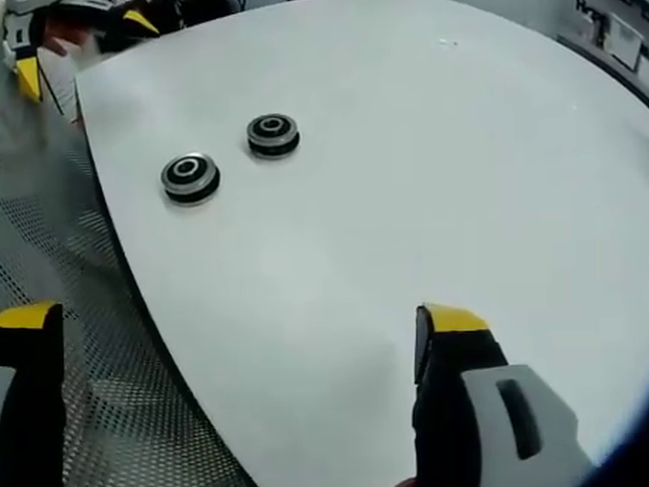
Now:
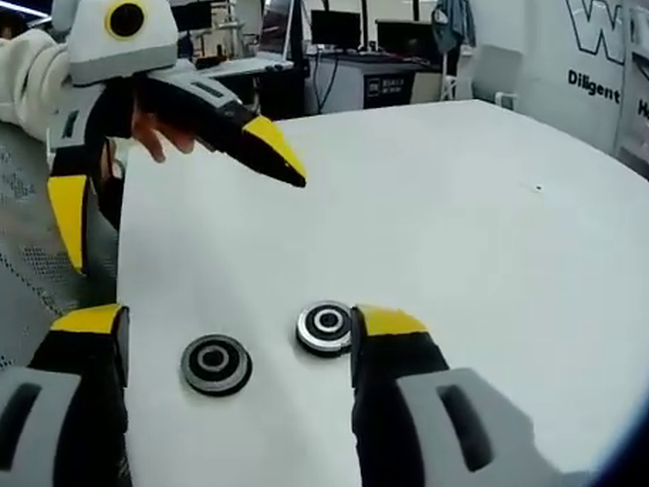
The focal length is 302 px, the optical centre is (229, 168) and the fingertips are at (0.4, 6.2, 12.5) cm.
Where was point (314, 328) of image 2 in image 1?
[261, 131]
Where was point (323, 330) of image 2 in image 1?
[267, 130]
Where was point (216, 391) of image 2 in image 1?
[194, 193]
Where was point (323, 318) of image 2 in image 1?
[266, 123]
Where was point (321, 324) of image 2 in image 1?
[265, 127]
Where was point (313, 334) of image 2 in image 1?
[260, 135]
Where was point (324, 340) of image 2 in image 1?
[271, 137]
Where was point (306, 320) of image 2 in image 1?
[253, 127]
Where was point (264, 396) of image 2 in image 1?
[234, 191]
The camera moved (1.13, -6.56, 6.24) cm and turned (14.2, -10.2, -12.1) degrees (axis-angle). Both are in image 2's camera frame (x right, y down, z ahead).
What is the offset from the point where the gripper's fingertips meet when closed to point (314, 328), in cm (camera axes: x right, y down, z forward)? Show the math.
In image 1: (261, 131)
Lens distortion: too large to triangulate
Estimated depth ≈ 17.3 cm
Right of the camera ≈ 5.6 cm
Down from the camera ≈ 10.6 cm
Offset = (right, down, depth) − fingertips = (5.6, 10.6, 17.3) − (0.4, 6.2, 12.5) = (5.2, 4.4, 4.8) cm
Would closing now pinch that exact spot? no
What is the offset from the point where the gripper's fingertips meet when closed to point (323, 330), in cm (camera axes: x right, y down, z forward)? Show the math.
In image 1: (267, 130)
Lens distortion: too large to triangulate
Estimated depth ≈ 16.9 cm
Right of the camera ≈ 6.0 cm
Down from the camera ≈ 10.5 cm
Offset = (right, down, depth) − fingertips = (6.0, 10.5, 16.9) − (0.4, 6.2, 12.5) = (5.6, 4.3, 4.4) cm
Would closing now pinch that exact spot? no
